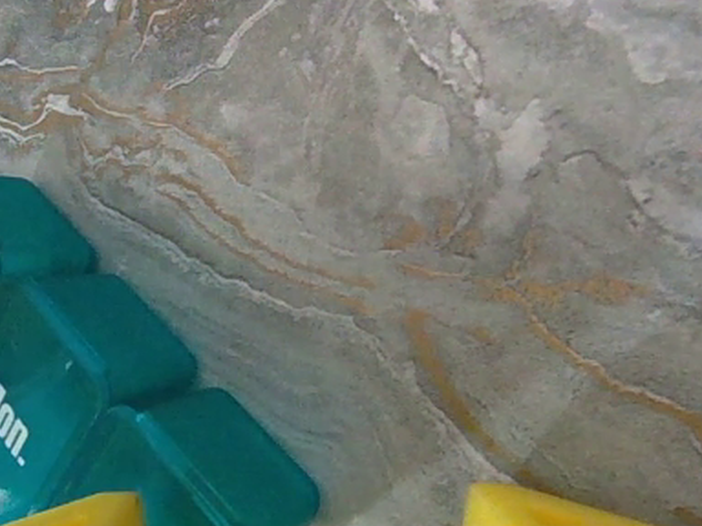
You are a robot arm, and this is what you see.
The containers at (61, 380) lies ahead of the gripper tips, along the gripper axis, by 1.6 cm.
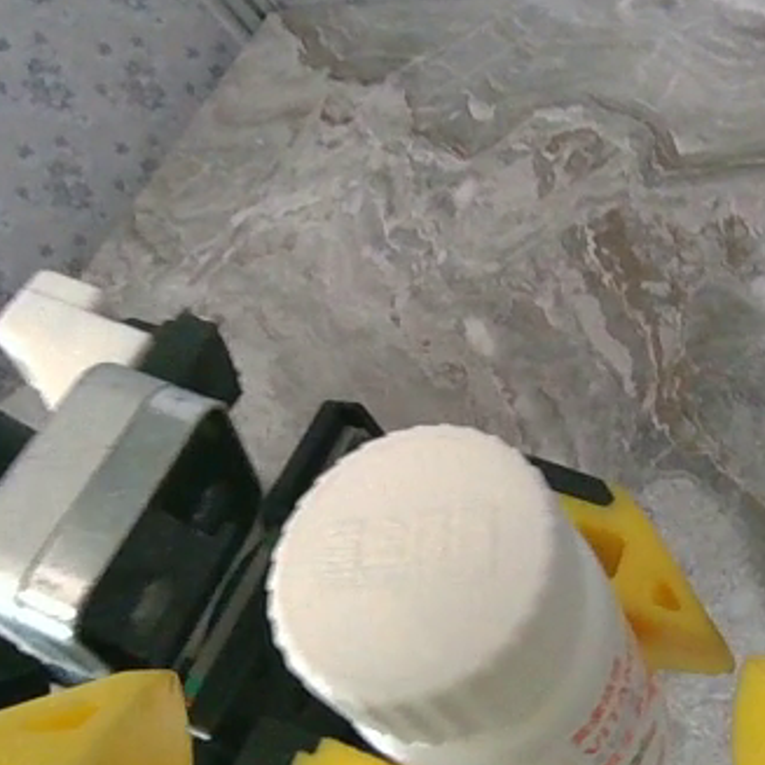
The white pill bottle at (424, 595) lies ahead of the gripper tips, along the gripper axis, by 2.3 cm.
